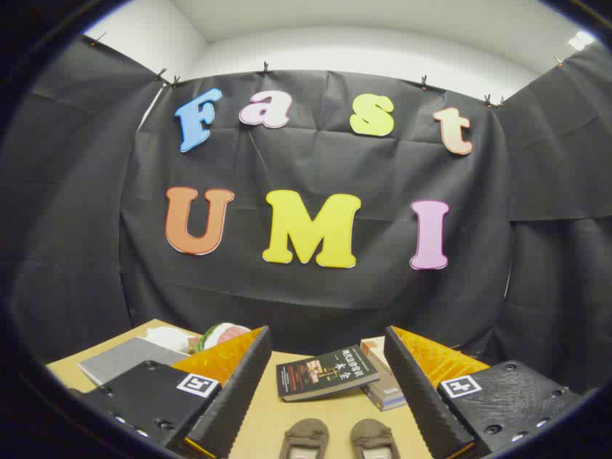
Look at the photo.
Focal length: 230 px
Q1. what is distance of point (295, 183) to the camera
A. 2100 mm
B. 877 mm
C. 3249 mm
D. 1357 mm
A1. B. 877 mm

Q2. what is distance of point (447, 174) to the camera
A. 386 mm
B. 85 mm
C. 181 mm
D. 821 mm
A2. D. 821 mm

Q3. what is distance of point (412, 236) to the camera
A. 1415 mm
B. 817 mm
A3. B. 817 mm

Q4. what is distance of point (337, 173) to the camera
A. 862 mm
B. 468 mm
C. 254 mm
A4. A. 862 mm

